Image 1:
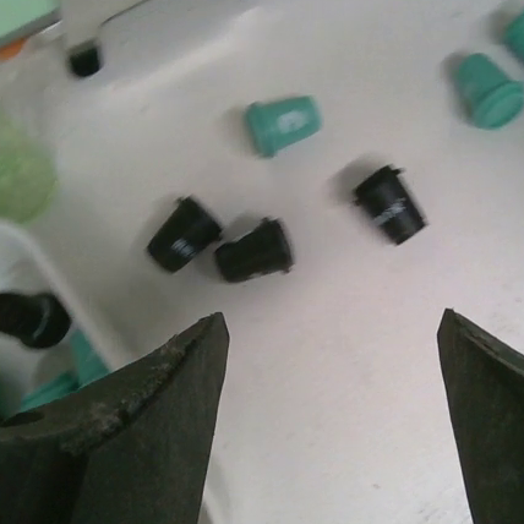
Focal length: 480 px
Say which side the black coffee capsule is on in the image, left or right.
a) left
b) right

b)

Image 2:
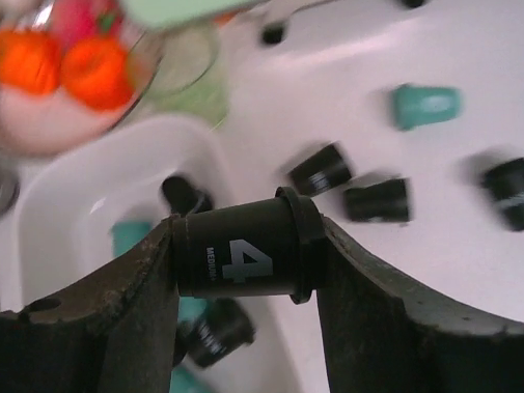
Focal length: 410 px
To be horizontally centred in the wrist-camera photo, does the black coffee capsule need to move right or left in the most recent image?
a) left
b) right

a)

